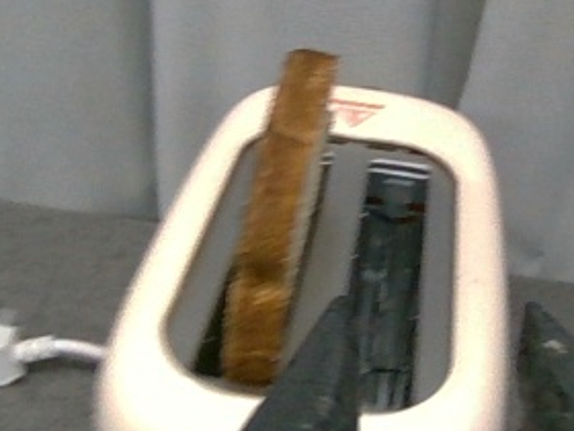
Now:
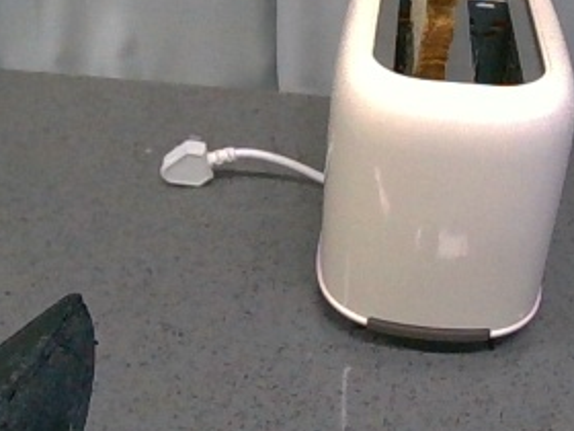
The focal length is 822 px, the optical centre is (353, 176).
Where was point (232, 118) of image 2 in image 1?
[85, 265]
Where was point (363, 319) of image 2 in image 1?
out of view
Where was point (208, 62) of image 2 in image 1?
[70, 180]
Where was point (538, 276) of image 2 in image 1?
out of view
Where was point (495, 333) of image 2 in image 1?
out of view
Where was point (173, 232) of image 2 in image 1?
out of view
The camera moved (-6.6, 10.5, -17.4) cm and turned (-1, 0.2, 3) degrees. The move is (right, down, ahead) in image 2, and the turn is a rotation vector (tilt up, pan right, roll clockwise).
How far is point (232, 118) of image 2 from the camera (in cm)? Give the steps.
Match in image 1: (85, 265)
Lens distortion: small
Corrected for the turn = (85, 265) rotated by (1, -0.2, -3) degrees = (87, 265)
Parallax in y = 265 - 118 = 147 px
Pixels from centre = 265 - 176 = 89 px
Depth = (focal length * move down - pixels from centre * move ahead) / parallax = (822 * 10.5 - 89 * (-17.4)) / 147 = (8631 - (-1548.6)) / 147 = 10179.6 / 147 = 69.2 cm
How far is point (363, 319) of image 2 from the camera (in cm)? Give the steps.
Match in image 1: out of view, so can't triangulate
Depth by eye: about 47.1 cm
